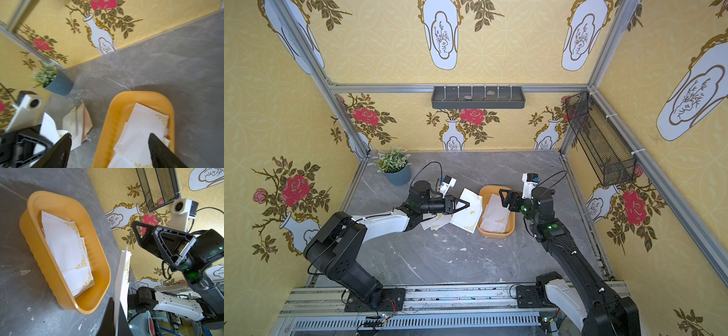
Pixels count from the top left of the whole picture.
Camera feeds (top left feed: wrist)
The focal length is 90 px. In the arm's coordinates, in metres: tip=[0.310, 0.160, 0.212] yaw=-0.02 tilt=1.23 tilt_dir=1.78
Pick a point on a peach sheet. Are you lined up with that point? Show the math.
Peach sheet: pixel (87, 120)
Going straight down, the gripper lands at: (153, 157)
Error right in the image ~ -0.218 m
Error up in the image ~ 0.120 m
Image right, in the arm's axes = (cos(yaw), sin(yaw)) = (cos(-0.02), sin(-0.02)) = (1.000, -0.020)
Image up, in the arm's axes = (-sin(yaw), cos(yaw)) = (0.020, 1.000)
Move = error right * image right + error up * image up = -0.218 * (1.000, -0.020) + 0.120 * (0.020, 1.000) = (-0.216, 0.124) m
New position = tip + move = (0.310, 0.160) + (-0.216, 0.124) = (0.094, 0.284) m
Length of the move = sqrt((-0.216)**2 + 0.124**2) = 0.249 m
Lined up (within 0.02 m)? 0.249 >= 0.02, so no
